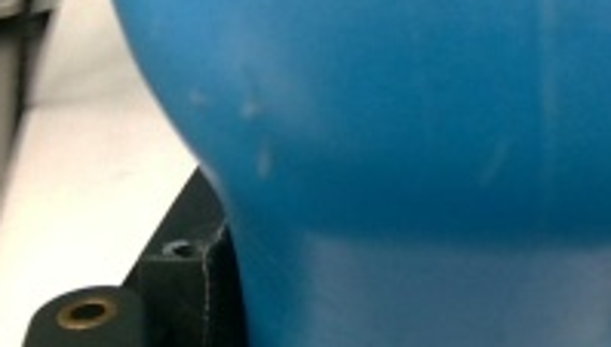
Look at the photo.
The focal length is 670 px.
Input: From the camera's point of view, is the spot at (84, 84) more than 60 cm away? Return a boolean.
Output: False
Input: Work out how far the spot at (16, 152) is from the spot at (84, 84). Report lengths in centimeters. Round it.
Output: 7
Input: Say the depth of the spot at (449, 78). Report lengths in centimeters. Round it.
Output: 4
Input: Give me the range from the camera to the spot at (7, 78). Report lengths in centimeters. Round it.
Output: 198
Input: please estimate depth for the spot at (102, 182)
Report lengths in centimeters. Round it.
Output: 35
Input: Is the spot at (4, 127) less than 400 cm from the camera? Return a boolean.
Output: True
